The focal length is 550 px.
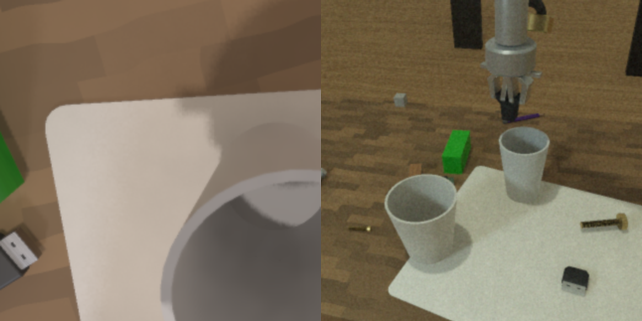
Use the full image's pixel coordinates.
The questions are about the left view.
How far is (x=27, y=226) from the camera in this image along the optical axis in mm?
265

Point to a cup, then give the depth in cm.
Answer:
[300, 271], 20.9 cm

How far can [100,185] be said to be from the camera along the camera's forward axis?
25.2cm

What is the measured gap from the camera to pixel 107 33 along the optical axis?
9.20 inches

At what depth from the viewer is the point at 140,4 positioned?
22.8 centimetres

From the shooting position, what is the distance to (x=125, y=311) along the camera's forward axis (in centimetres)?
27.0

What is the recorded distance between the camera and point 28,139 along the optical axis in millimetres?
252

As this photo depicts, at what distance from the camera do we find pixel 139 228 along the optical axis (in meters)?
0.256
